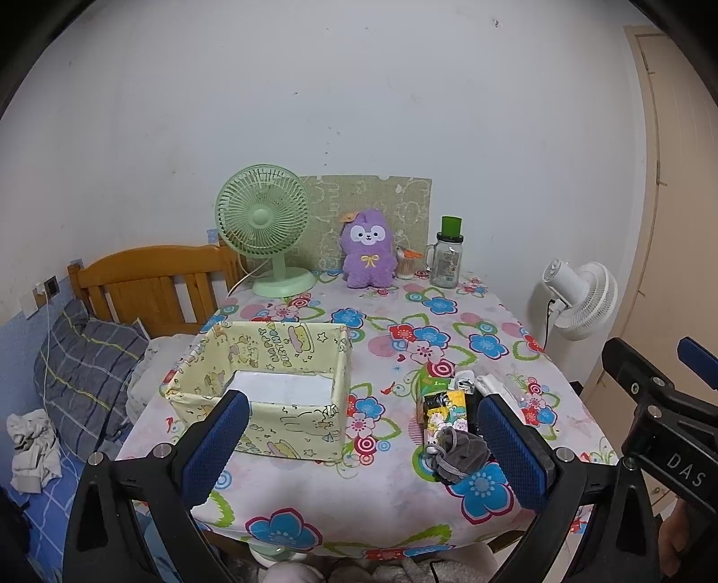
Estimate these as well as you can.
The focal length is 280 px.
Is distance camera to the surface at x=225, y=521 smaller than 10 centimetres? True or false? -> false
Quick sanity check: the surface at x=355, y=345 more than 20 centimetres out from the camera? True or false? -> true
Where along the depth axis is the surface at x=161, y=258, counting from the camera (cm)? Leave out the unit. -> 73.7
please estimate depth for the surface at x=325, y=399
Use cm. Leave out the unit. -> 35.7
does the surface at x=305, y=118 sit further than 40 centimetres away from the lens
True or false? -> true
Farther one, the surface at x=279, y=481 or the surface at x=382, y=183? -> surface at x=382, y=183
